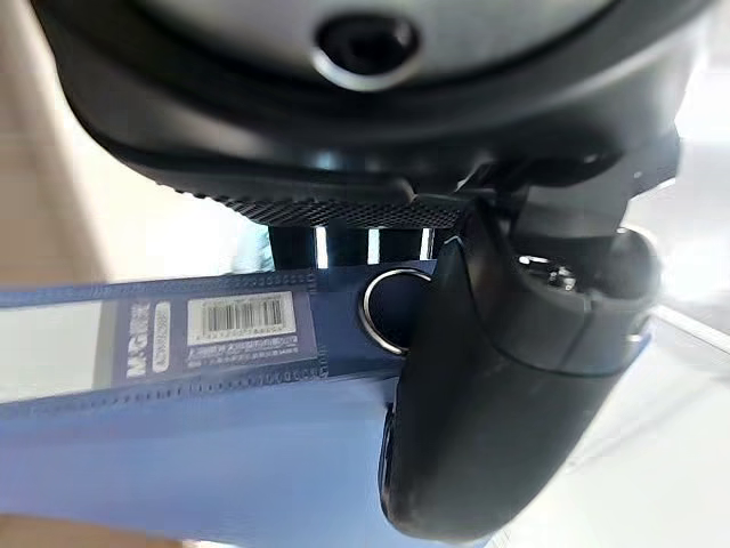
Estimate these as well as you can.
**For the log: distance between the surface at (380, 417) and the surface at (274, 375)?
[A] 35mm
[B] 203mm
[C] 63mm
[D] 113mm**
A

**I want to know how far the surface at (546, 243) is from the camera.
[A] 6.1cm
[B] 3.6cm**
A

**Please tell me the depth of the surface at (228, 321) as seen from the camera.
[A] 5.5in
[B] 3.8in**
B

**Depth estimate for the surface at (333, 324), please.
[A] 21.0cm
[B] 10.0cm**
B

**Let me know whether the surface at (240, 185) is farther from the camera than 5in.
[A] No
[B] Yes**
A

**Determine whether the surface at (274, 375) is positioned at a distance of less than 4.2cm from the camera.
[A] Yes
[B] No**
B

